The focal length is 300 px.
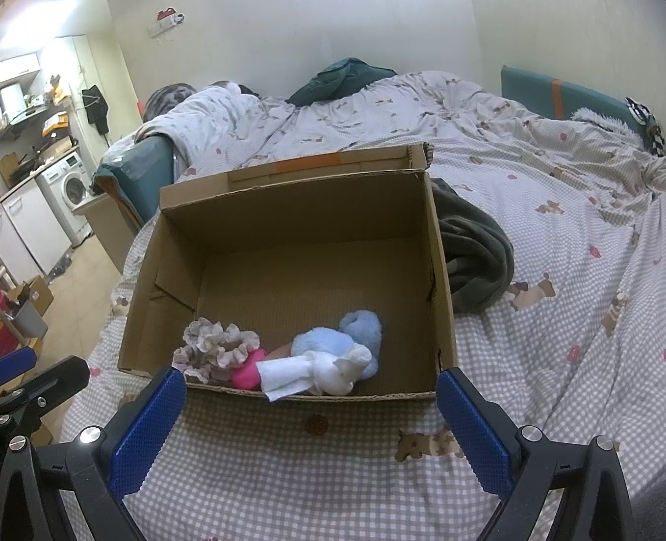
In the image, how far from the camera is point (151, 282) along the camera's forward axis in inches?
10.88

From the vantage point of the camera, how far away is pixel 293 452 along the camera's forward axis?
225 mm

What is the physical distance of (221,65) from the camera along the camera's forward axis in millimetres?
1339

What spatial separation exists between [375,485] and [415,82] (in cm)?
151.6

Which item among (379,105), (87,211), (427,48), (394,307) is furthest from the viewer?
(427,48)

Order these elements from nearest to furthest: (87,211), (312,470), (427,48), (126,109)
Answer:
1. (312,470)
2. (87,211)
3. (427,48)
4. (126,109)

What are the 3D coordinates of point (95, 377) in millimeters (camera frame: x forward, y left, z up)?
(308, 334, -148)

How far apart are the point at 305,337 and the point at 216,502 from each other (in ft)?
0.54

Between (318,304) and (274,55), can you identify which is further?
(274,55)

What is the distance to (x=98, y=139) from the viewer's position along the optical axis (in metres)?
2.29

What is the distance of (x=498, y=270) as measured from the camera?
0.29 meters

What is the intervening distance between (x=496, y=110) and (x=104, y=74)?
12.535 feet

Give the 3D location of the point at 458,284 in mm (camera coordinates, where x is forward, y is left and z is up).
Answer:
(313, -139, -15)

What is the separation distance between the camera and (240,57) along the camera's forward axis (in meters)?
1.32

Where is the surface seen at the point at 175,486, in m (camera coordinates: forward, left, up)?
(0.184, 0.133, -0.187)

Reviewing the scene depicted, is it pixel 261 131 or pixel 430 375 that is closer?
pixel 430 375

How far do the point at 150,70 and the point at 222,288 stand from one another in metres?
1.82

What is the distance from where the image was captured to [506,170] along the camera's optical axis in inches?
22.11

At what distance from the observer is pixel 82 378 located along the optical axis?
0.11 metres

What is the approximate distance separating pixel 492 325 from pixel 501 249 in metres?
0.08

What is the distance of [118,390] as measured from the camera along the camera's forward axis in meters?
0.29

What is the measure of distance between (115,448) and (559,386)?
0.29m

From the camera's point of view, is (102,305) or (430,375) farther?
(102,305)
